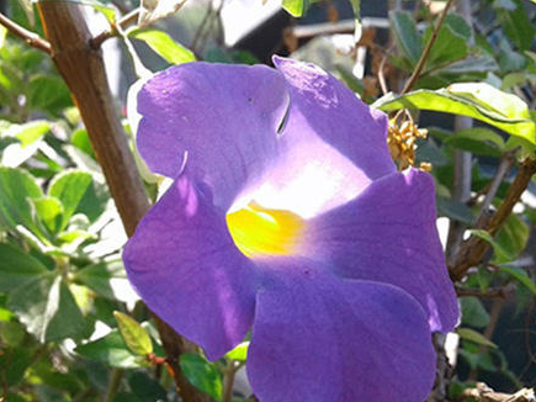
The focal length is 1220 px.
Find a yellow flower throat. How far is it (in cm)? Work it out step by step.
Position in the image: (265, 231)
Edge pixels: (228, 227), (301, 233)
Size in the image = sqrt((301 - 228)**2 + (233 - 227)**2) = 73 px
Actual size ~ 1.4 cm
Distance from the camera = focal length * actual size / size in the image = 1220 * 1.4 / 73 = 23.4 cm
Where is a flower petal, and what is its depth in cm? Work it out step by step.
Position in the image: (192, 269)
Edge pixels: (163, 197), (227, 350)
Size in the image = sqrt((227 - 163)**2 + (350 - 197)**2) = 166 px
Actual size ~ 2.6 cm
Distance from the camera = focal length * actual size / size in the image = 1220 * 2.6 / 166 = 19.1 cm
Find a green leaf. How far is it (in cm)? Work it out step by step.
Position in the image: (470, 106)
Edge pixels: (373, 102), (531, 118)
Size in the image = sqrt((531 - 373)**2 + (118 - 102)**2) = 159 px
Actual size ~ 3.0 cm
Distance from the camera = focal length * actual size / size in the image = 1220 * 3.0 / 159 = 23.0 cm
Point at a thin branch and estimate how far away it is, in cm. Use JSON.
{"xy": [426, 48], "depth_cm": 29.7}
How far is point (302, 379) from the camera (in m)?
0.195
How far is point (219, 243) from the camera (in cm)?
19.3
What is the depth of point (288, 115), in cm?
21.4
